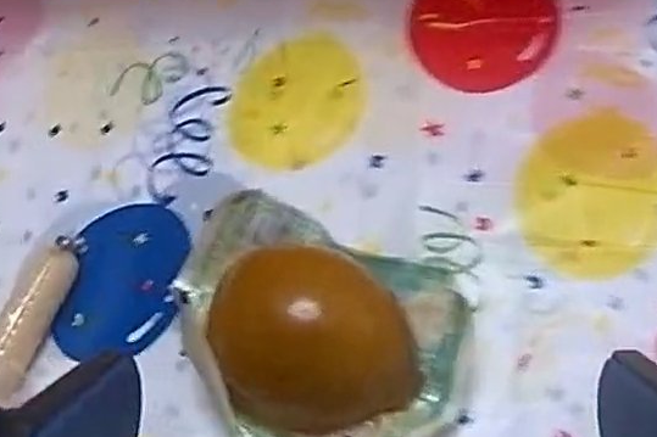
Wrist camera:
To grasp the orange egg-shaped snack, what opening width is needed?
Answer:
3.9 cm
Along the viewing direction, how far away is the orange egg-shaped snack?
Answer:
17.2 cm
